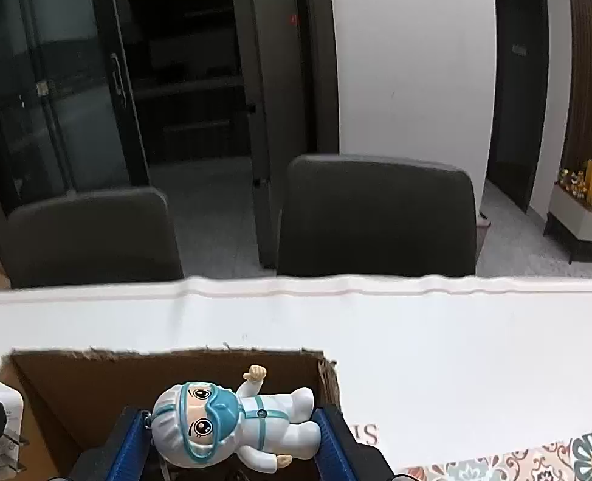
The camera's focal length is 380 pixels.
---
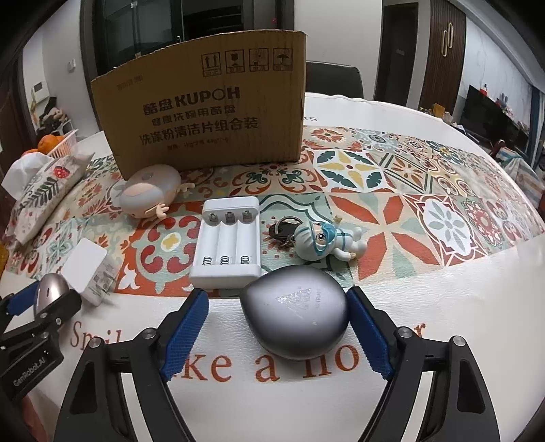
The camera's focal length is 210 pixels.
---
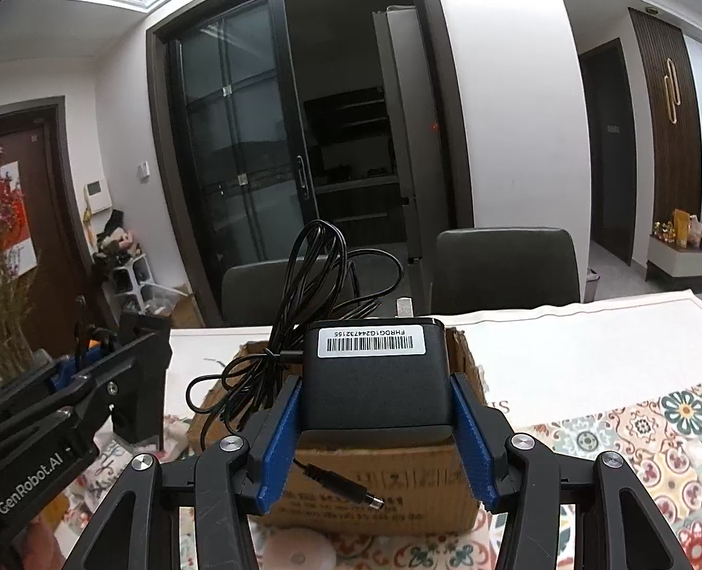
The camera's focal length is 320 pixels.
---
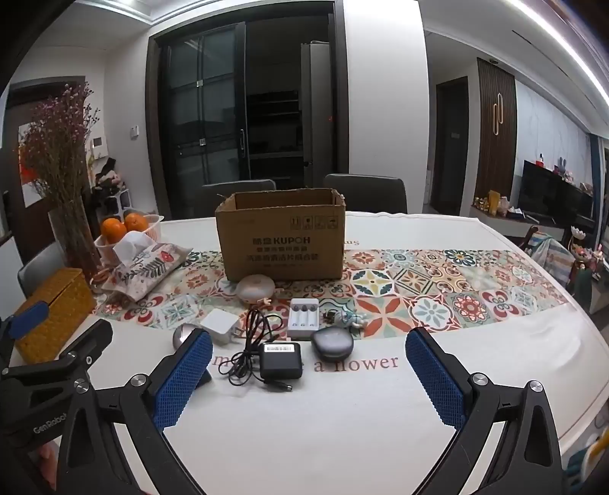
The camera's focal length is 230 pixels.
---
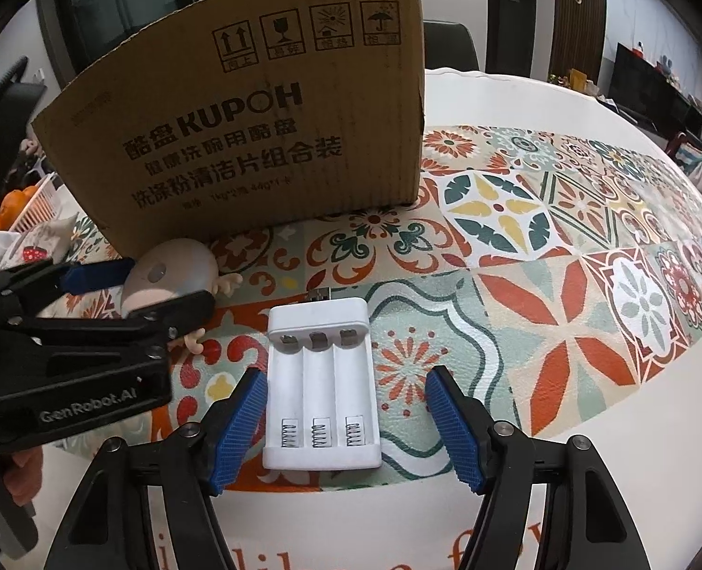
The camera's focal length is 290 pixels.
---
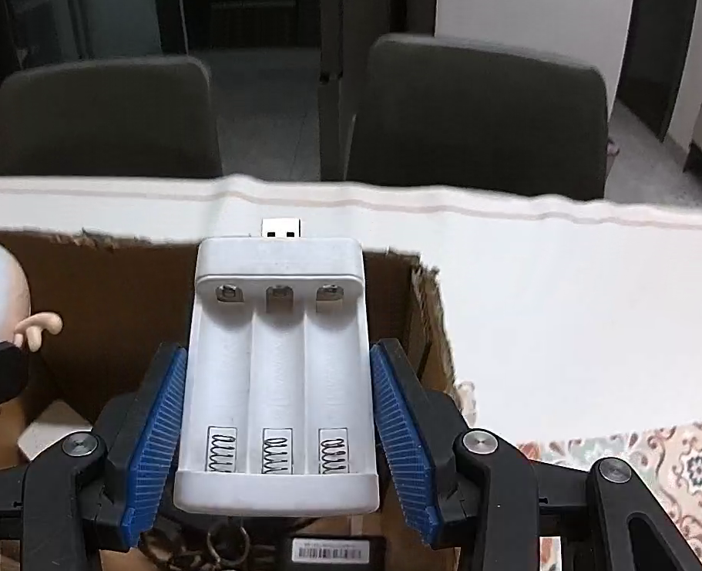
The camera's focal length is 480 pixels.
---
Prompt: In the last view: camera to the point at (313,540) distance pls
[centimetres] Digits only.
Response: 21

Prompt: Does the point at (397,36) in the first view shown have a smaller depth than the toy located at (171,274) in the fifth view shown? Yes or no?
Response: No

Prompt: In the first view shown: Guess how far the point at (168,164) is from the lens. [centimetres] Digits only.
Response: 323

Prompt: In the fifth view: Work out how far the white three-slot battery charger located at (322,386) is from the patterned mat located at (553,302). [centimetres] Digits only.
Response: 13

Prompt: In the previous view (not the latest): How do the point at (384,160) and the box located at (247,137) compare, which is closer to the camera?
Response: box located at (247,137)

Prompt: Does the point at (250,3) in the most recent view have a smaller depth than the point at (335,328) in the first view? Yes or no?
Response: No

